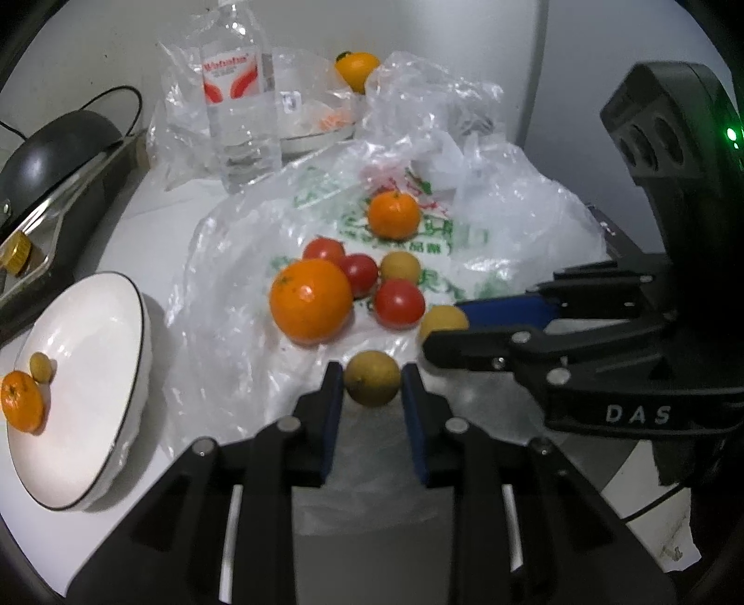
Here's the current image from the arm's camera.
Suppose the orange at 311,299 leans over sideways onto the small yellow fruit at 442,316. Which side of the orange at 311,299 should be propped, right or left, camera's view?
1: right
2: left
1
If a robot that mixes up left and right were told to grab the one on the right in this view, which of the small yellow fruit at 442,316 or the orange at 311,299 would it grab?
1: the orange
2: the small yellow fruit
1
